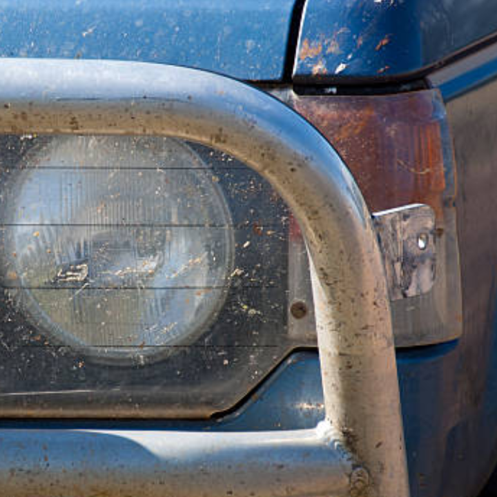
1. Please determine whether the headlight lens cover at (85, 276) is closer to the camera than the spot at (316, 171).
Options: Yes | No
No
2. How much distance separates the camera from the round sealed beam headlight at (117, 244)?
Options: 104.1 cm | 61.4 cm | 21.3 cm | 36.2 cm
104.1 cm
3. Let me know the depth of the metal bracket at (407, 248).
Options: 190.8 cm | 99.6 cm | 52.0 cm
99.6 cm
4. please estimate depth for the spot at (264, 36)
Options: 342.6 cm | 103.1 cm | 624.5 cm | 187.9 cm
103.1 cm
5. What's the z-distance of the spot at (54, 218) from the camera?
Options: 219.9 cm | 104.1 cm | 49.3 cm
104.1 cm
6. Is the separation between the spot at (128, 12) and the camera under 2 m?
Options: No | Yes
Yes
